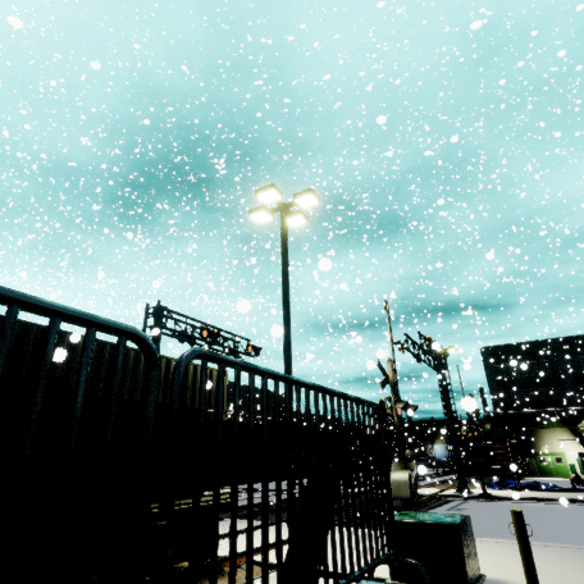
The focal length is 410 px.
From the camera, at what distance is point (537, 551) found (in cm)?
1086

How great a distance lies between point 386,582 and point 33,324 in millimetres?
7672

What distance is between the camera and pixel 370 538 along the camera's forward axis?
2282 mm

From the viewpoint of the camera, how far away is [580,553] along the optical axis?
417 inches

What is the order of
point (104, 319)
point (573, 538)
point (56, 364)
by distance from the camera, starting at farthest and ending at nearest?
1. point (573, 538)
2. point (56, 364)
3. point (104, 319)

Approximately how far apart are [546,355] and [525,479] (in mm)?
14828

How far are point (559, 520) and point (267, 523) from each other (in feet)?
70.0

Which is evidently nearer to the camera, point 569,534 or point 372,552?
point 372,552

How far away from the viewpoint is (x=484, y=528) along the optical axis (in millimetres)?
16071

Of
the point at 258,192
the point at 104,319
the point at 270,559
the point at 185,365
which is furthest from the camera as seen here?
the point at 258,192

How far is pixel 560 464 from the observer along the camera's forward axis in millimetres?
48556

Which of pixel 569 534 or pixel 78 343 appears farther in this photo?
pixel 569 534

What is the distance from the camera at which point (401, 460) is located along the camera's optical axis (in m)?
13.4

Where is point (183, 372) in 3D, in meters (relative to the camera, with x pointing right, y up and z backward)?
(-0.33, -0.24, -1.24)

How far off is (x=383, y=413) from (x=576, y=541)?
694 centimetres

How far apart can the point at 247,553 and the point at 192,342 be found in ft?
70.5

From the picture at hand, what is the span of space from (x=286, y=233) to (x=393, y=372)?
6.18 metres

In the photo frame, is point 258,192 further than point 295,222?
No

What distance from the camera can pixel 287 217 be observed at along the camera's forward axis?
46.6ft

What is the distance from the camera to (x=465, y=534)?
26.5ft

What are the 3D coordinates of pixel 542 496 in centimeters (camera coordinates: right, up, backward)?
(1423, -1159, -2535)

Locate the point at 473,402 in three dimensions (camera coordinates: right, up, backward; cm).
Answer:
(169, -103, -407)

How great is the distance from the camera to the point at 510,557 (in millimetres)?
10164
